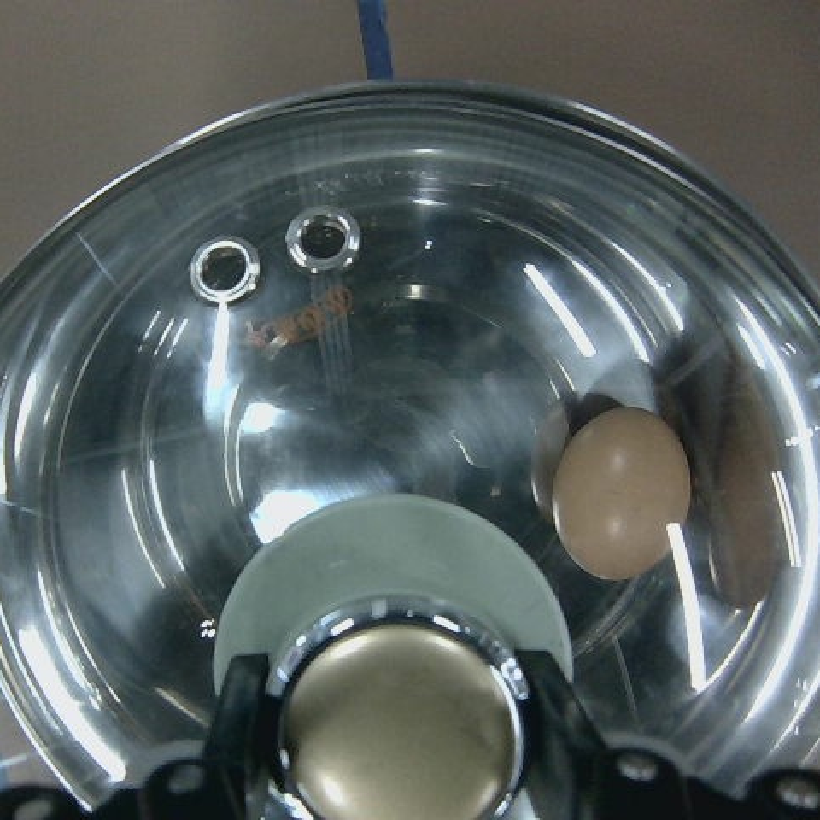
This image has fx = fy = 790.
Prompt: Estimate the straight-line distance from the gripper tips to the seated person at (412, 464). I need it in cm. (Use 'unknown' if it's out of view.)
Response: unknown

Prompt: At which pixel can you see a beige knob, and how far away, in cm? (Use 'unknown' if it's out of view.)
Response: (395, 718), 13 centimeters

